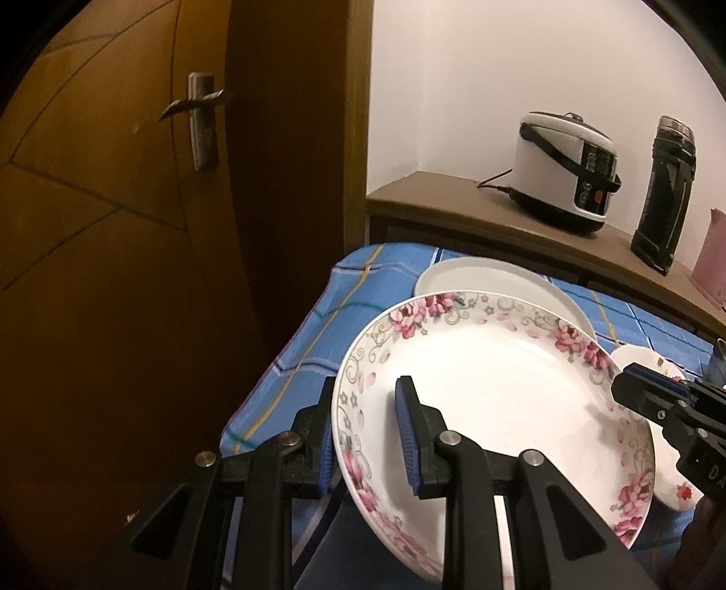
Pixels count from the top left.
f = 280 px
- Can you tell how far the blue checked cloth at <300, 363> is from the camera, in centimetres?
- I'd estimate 20.9 centimetres.
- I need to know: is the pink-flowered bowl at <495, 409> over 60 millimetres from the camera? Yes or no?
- Yes.
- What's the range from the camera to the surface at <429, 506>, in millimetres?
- Maybe 90 millimetres.
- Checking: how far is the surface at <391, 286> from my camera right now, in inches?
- That's 10.9 inches.
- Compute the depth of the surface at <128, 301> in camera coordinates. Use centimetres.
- I'd say 26.5 centimetres.
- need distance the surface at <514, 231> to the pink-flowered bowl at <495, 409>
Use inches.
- It's about 12.3 inches.
